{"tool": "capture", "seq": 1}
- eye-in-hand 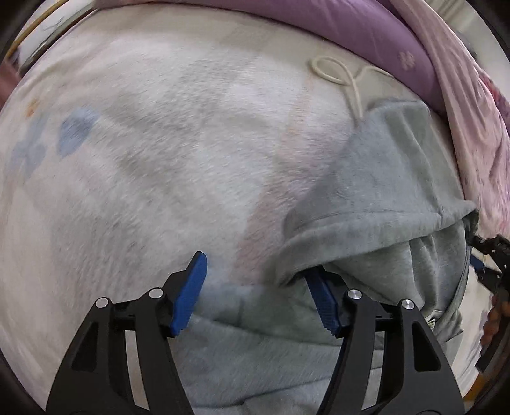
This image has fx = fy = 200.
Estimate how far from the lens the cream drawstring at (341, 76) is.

Looks like 18.7 cm.

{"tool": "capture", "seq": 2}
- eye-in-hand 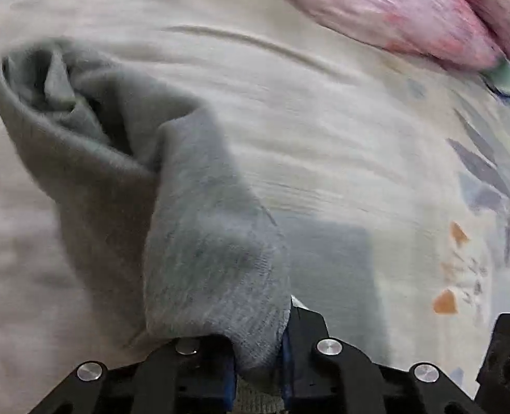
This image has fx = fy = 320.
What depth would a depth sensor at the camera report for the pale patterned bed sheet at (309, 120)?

The camera is 43.2 cm from the pale patterned bed sheet at (309, 120).

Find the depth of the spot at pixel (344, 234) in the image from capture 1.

It's 8.6 cm away.

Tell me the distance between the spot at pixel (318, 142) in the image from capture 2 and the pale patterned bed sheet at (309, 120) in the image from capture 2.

It's about 3.6 cm.

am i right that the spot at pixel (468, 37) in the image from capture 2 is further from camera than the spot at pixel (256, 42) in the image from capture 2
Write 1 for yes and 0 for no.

1

